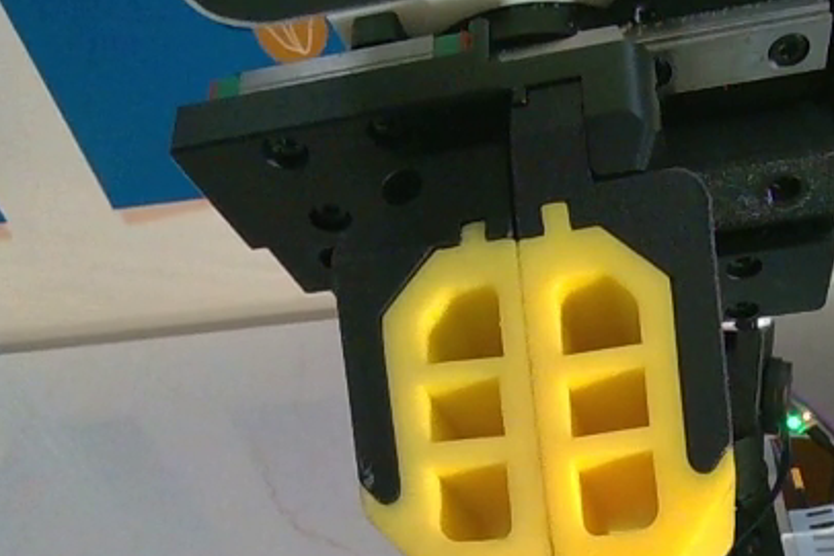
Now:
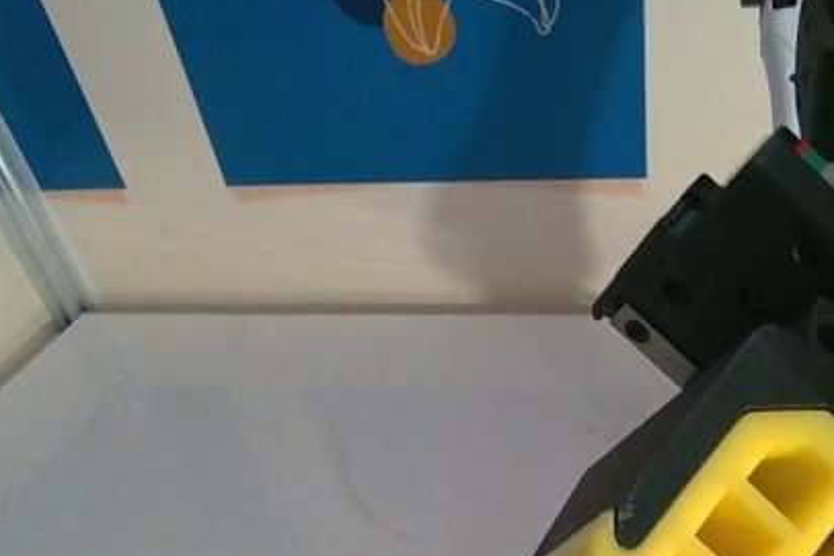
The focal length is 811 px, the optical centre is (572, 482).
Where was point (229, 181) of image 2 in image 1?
[115, 204]
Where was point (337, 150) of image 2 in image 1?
hidden
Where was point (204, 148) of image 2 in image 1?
[84, 172]
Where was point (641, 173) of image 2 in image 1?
hidden
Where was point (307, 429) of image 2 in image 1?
[227, 448]
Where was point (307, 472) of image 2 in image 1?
[231, 491]
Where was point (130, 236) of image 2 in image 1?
[19, 272]
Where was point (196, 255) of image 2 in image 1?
[92, 283]
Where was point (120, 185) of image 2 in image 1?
out of view
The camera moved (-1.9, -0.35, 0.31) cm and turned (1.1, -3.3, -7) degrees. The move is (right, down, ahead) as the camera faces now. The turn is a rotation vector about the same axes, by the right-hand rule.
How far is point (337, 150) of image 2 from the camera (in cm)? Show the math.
In image 1: hidden, so can't triangulate
Estimated depth ≈ 75.7 cm
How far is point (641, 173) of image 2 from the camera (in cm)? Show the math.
In image 1: hidden, so can't triangulate
Estimated depth ≈ 72.8 cm
